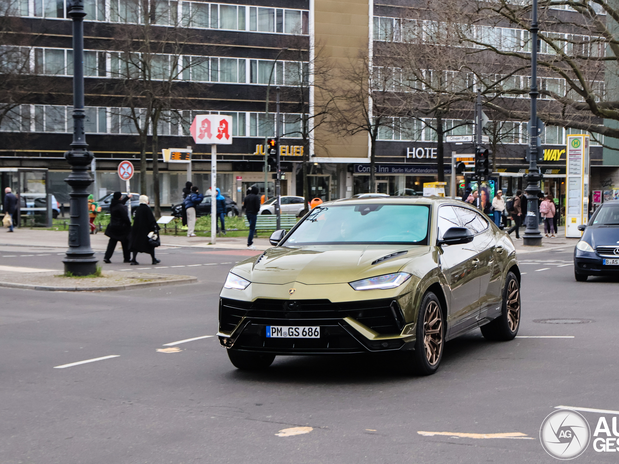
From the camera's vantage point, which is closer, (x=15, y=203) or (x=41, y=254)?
(x=41, y=254)

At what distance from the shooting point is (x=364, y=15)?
6240 centimetres

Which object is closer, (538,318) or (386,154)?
(538,318)

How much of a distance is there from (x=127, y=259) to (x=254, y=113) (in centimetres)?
4019

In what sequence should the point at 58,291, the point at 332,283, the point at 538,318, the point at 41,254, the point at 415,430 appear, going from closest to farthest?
the point at 415,430, the point at 332,283, the point at 538,318, the point at 58,291, the point at 41,254

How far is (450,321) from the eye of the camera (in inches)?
299

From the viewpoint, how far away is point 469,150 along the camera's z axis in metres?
66.4

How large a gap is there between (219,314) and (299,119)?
4603 cm

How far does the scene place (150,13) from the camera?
46.8 meters

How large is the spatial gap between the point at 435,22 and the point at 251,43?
28.5m

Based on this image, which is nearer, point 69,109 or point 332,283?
point 332,283

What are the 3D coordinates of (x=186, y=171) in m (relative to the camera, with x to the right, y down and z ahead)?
(-8.56, -4.19, 59.69)

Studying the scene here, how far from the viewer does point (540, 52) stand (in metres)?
47.1

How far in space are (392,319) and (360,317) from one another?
249 millimetres

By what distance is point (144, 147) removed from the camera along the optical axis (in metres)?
47.4

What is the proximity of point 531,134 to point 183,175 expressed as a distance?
35.4m

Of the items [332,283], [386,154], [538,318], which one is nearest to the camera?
[332,283]

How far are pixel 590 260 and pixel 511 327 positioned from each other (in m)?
7.30

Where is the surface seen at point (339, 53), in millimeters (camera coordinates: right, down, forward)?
(2150, -12794, 61106)

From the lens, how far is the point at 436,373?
24.0ft

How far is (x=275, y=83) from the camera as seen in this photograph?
195 feet

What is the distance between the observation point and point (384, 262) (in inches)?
279

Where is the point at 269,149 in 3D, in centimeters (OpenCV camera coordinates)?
(-160, -326, 3399)
